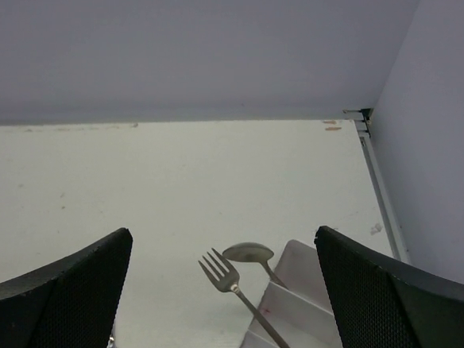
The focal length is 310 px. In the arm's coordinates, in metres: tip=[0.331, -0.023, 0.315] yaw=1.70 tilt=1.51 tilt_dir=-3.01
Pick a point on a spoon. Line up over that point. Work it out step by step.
Spoon: at (248, 251)
Going straight down, the gripper lands at: (240, 345)
Offset right in the image ~ 0.012 m
Offset up in the image ~ 0.055 m
Image right, in the arm's axes = (cos(yaw), sin(yaw)) = (cos(1.70), sin(1.70)) = (-0.129, 0.992)
Image up, in the arm's axes = (-sin(yaw), cos(yaw)) = (-0.992, -0.129)
Move = offset right * image right + offset up * image up = 0.012 * (-0.129, 0.992) + 0.055 * (-0.992, -0.129) = (-0.056, 0.005) m
Target = tip + move = (0.331, -0.023) + (-0.056, 0.005) = (0.275, -0.018) m
Distance to move = sqrt((-0.056)**2 + 0.005**2) = 0.056 m
Lined up to begin with (within 0.02 m)? 0.056 >= 0.02, so no
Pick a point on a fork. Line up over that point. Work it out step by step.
Fork: at (226, 280)
Going straight down, the gripper lands at: (240, 345)
Offset right in the image ~ -0.010 m
Offset up in the image ~ 0.037 m
Image right, in the arm's axes = (cos(yaw), sin(yaw)) = (cos(1.70), sin(1.70)) = (-0.129, 0.992)
Image up, in the arm's axes = (-sin(yaw), cos(yaw)) = (-0.992, -0.129)
Move = offset right * image right + offset up * image up = -0.010 * (-0.129, 0.992) + 0.037 * (-0.992, -0.129) = (-0.035, -0.015) m
Target = tip + move = (0.331, -0.023) + (-0.035, -0.015) = (0.296, -0.038) m
Distance to move = sqrt((-0.035)**2 + (-0.015)**2) = 0.038 m
Lined up to begin with (within 0.02 m)? 0.038 >= 0.02, so no
